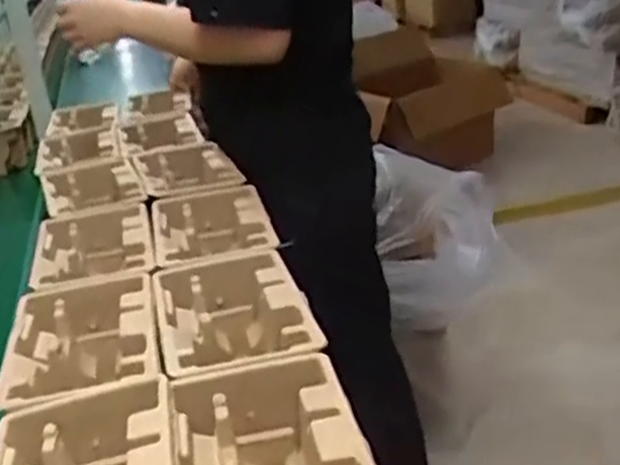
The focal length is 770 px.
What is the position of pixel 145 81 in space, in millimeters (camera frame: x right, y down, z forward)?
(-559, -513, 2597)

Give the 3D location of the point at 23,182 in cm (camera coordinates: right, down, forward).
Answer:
(-58.7, -10.3, 155.7)

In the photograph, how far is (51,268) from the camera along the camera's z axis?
893 millimetres

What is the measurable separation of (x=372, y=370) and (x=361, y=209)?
499 mm

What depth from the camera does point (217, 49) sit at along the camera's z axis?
38.49 inches

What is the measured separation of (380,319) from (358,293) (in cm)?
10.0

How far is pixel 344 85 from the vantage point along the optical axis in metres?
0.963

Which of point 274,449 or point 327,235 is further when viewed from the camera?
point 327,235

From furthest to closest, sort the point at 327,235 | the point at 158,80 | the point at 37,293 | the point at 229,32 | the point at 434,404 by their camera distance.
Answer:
the point at 158,80 → the point at 434,404 → the point at 327,235 → the point at 229,32 → the point at 37,293

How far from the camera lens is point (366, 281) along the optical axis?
1427 millimetres

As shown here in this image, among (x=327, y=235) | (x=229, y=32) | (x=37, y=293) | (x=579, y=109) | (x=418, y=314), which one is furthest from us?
(x=579, y=109)

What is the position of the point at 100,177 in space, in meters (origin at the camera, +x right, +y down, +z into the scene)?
(-0.312, -0.082, 1.137)

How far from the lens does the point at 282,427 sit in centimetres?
66.2

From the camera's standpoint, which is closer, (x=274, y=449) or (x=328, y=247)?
(x=274, y=449)

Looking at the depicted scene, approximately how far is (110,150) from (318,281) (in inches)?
17.64

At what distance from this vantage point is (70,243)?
3.253 ft

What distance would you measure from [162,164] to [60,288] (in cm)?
36.8

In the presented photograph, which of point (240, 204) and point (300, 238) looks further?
point (300, 238)

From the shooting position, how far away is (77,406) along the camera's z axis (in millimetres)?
644

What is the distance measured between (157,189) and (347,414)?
0.590 m

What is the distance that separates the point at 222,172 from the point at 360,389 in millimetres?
698

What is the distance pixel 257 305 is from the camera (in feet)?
2.773

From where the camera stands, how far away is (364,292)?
57.42 inches
